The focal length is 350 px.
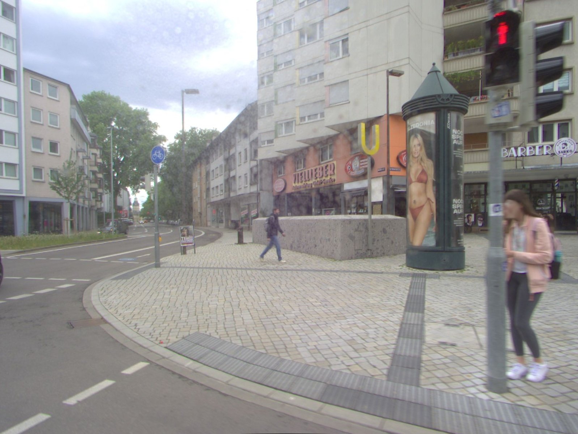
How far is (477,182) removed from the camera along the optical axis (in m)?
22.3

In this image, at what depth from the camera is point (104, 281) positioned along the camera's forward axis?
30.7ft

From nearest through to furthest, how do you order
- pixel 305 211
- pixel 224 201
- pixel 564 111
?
pixel 564 111, pixel 305 211, pixel 224 201

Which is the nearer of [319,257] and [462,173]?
[462,173]

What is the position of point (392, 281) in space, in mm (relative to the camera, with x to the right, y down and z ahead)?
(2355, 1413, 8069)

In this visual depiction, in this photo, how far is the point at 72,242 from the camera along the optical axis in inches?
823

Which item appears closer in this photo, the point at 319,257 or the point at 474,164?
the point at 319,257

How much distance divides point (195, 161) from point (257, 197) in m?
38.2

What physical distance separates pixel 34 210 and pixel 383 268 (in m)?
44.0

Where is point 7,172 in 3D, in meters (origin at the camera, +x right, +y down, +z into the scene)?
(-25.98, -3.92, 32.38)

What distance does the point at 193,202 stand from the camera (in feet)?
253

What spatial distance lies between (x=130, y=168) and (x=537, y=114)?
262ft

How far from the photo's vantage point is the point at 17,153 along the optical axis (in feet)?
109

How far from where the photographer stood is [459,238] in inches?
369

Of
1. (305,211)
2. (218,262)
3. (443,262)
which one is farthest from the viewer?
(305,211)

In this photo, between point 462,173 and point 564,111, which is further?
point 462,173

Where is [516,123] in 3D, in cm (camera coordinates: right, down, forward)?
(187, -74, 296)

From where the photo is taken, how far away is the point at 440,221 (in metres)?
9.25

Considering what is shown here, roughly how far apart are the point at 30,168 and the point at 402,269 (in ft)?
126

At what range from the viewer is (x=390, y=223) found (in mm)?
12652

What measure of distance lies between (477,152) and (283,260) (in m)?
15.7

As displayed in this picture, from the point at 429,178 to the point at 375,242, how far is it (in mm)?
3621

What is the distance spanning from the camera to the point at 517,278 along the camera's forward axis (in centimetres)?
338
